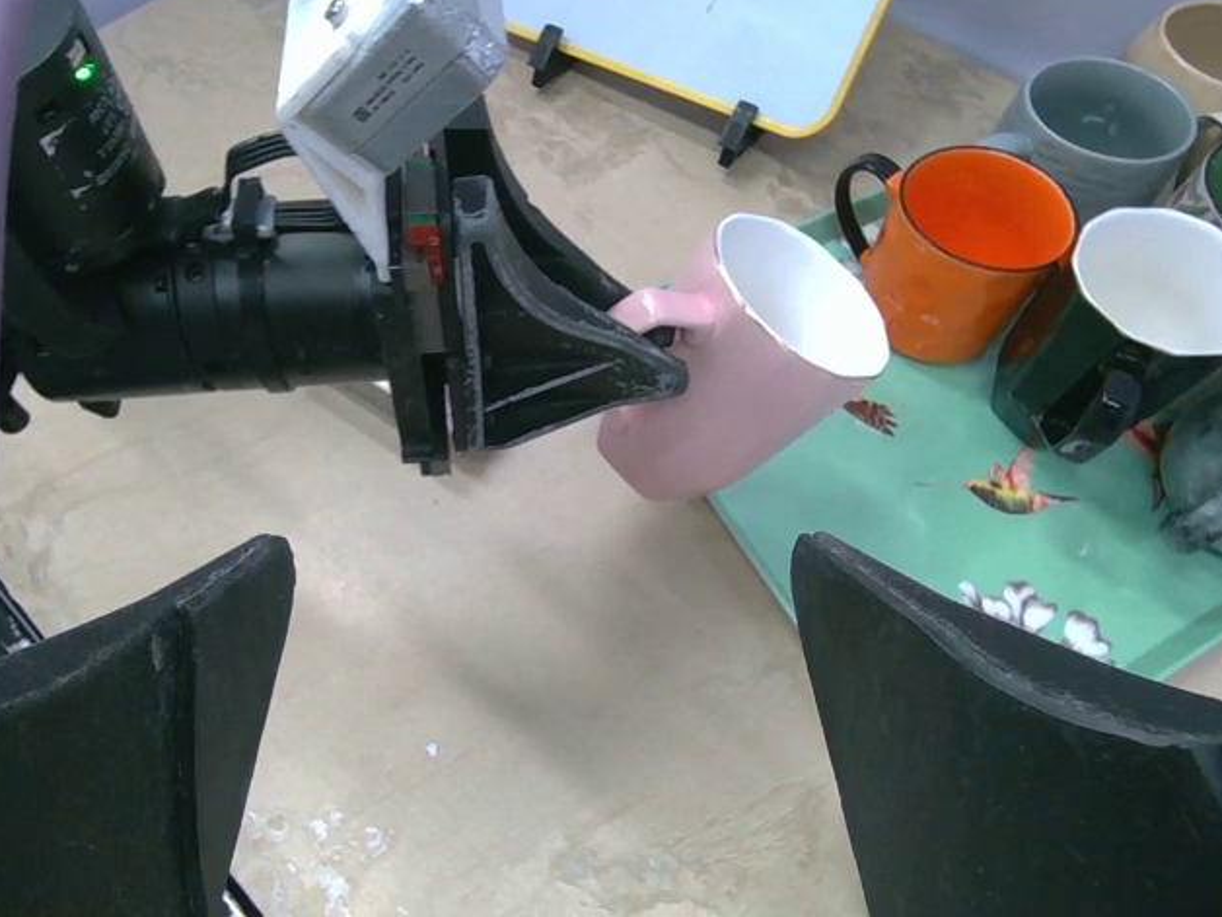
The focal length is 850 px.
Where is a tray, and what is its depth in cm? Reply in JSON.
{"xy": [1065, 567], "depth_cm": 42.5}
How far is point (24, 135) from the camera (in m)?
0.174
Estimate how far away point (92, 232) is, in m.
0.201
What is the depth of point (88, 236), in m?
0.201
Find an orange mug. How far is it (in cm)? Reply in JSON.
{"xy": [979, 226], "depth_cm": 46.4}
